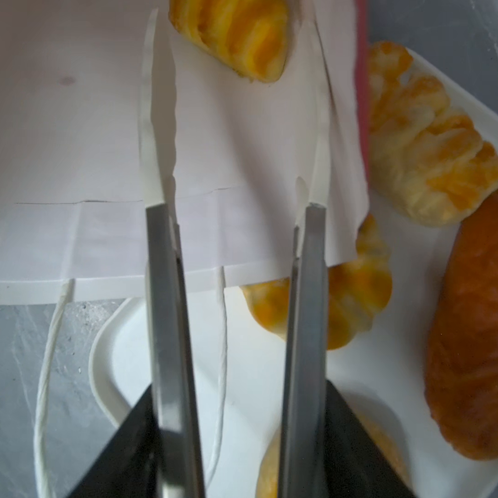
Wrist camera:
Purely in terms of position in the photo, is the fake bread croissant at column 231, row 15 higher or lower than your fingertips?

higher

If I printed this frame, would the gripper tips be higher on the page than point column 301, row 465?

yes

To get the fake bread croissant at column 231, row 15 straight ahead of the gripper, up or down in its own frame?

up

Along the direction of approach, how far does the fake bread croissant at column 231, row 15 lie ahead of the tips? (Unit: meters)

0.143 meters

